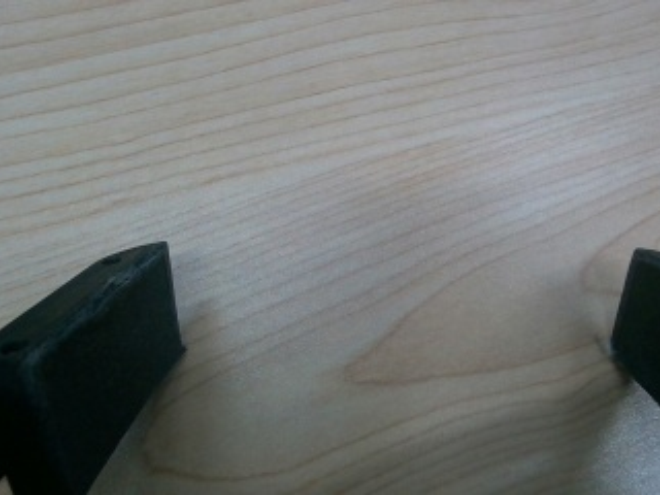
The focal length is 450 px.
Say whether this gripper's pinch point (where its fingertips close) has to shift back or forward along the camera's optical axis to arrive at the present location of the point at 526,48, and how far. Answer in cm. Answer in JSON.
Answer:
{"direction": "forward", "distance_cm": 1.9}

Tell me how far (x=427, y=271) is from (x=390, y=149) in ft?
0.115

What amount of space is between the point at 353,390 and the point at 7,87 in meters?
0.127

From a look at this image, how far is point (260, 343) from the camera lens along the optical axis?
9.8cm

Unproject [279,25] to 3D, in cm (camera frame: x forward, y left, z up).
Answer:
(13.8, 1.5, 6.8)

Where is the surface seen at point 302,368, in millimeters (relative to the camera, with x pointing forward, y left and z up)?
(95, 6, -26)

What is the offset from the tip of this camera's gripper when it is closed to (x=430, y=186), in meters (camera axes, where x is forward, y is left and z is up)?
(0.000, -0.010, 0.023)

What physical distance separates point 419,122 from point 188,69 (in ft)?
0.224

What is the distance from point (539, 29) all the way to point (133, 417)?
14.9 centimetres

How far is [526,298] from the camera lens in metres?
0.100

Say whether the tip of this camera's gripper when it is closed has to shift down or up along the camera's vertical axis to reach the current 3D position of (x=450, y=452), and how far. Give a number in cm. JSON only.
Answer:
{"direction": "down", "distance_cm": 3.3}

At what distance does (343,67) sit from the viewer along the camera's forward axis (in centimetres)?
13.0

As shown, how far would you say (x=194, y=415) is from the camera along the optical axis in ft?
0.303

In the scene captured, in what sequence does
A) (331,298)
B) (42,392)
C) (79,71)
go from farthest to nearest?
(79,71), (331,298), (42,392)

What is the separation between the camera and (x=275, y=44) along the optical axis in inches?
5.31

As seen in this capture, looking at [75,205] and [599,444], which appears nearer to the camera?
[599,444]

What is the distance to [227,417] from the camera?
92 millimetres

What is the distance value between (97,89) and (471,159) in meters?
0.105

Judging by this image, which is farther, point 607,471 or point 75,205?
point 75,205

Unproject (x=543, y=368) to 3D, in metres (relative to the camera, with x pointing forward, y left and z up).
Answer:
(0.093, -0.046, -0.026)

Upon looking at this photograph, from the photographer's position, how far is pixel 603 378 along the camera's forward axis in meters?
0.092

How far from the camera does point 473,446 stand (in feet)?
0.287

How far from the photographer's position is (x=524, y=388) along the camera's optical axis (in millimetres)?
92

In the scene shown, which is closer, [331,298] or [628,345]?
[628,345]

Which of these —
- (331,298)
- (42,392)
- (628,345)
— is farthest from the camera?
(331,298)

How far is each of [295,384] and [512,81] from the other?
0.103m

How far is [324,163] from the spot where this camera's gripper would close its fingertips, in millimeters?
34
